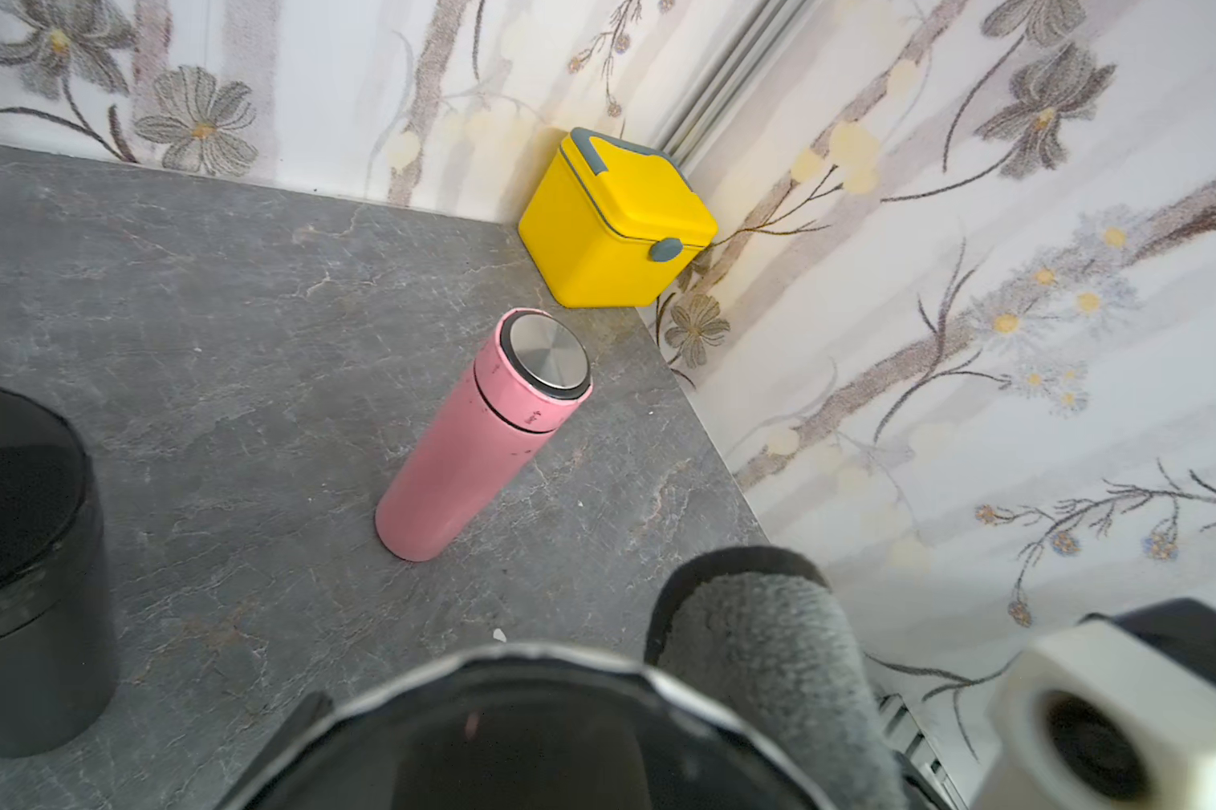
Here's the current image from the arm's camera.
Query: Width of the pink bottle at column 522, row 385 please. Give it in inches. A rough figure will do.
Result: 2 inches or so.
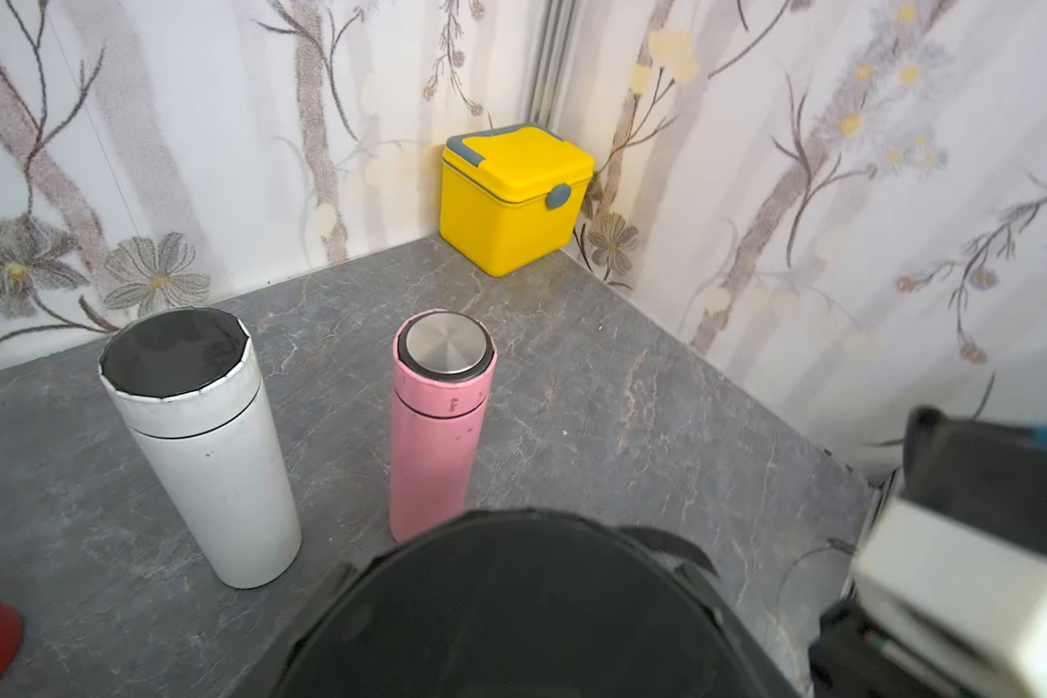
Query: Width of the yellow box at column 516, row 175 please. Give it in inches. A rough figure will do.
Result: 9 inches or so.
